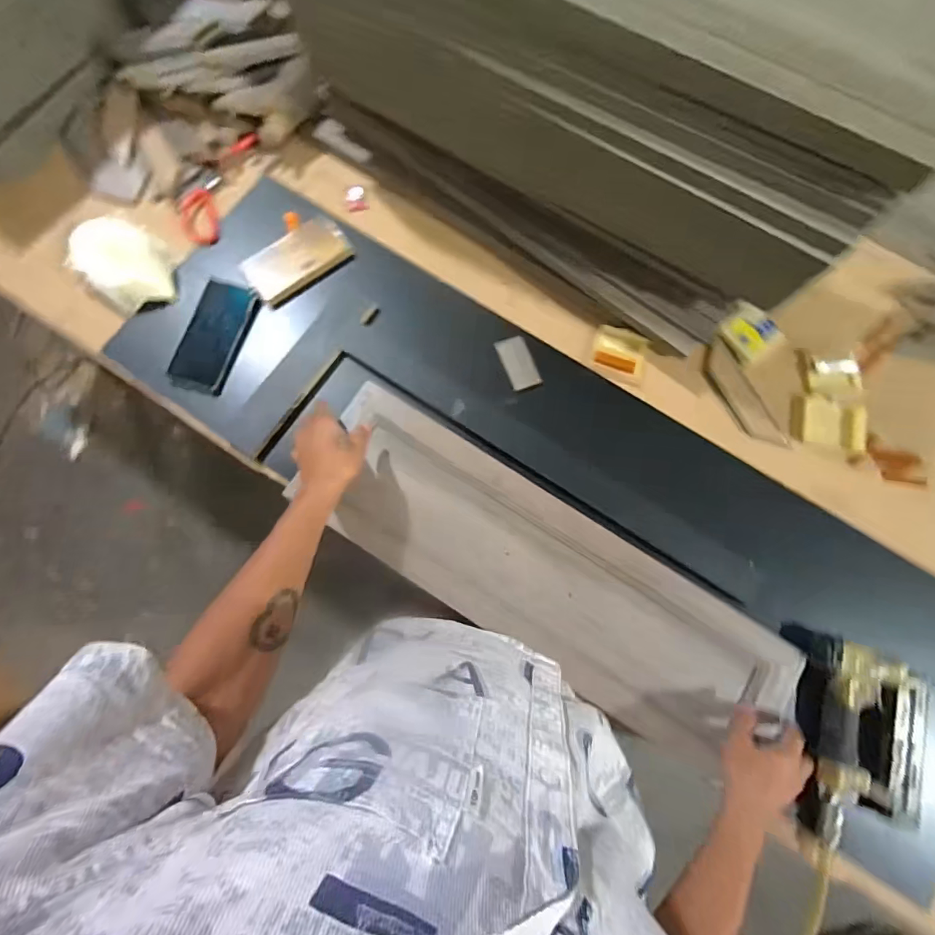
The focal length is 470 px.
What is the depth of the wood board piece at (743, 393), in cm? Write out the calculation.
Opposite edges: (710, 341), (786, 448)
Real span across the view ≈ 19.2 cm
Span in the image = √((786 − 710)² + (448 − 341)²) = 131 px
Depth = focal length × real span / span in the image = 470 × 19.2 / 131 = 68.9 cm
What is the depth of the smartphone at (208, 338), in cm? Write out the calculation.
Opposite edges: (238, 284), (189, 390)
Real span across the view ≈ 16.6 cm
Span in the image = √((238 − 189)² + (390 − 284)²) = 117 px
Depth = focal length × real span / span in the image = 470 × 16.6 / 117 = 66.7 cm
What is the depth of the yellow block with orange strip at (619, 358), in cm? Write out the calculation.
Opposite edges: (591, 347), (645, 361)
Real span across the view ≈ 8.2 cm
Span in the image = √((645 − 591)² + (361 − 347)²) = 56 px
Depth = focal length × real span / span in the image = 470 × 8.2 / 56 = 68.8 cm
